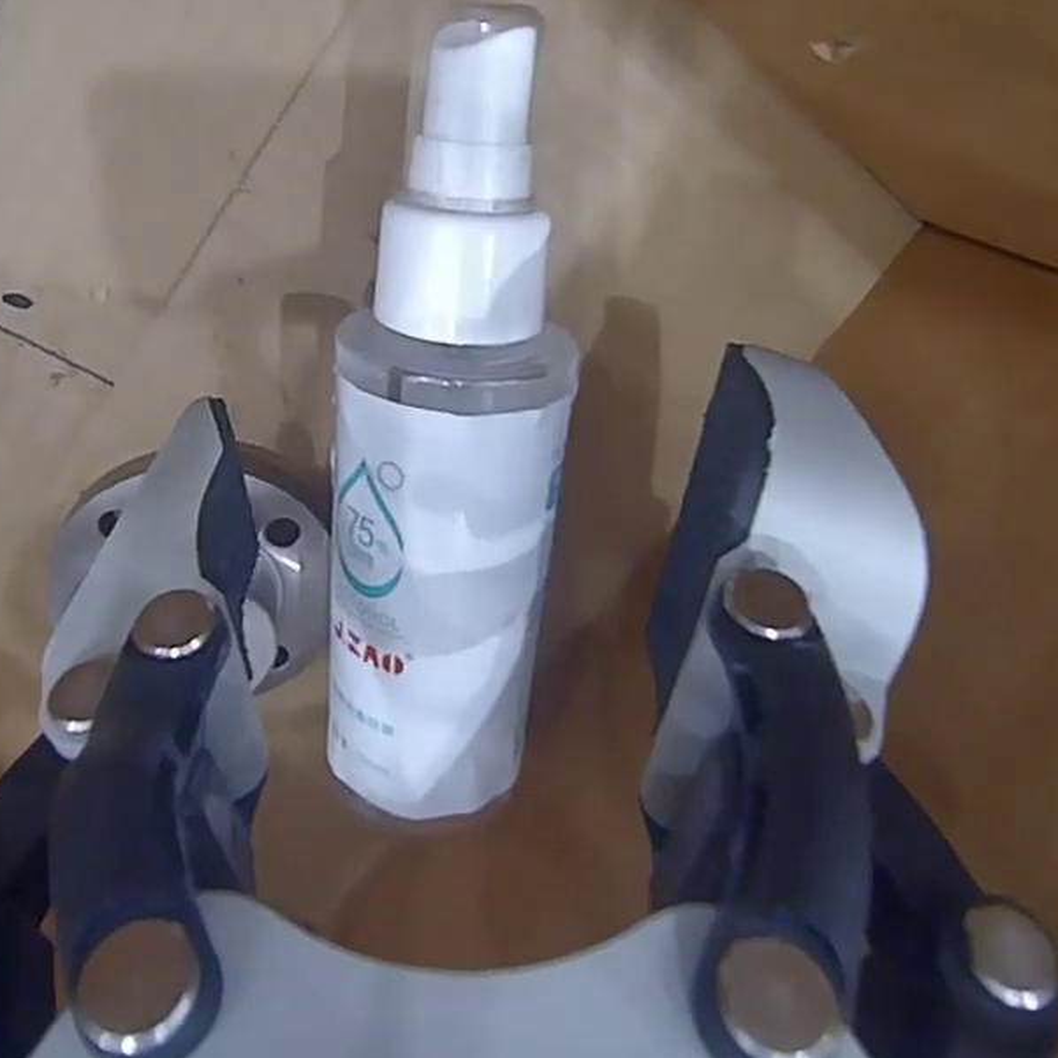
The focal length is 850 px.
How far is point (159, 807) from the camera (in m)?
0.069
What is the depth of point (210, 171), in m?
0.141
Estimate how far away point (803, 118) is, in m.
0.154
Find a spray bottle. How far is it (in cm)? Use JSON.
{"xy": [458, 379], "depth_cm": 11.0}
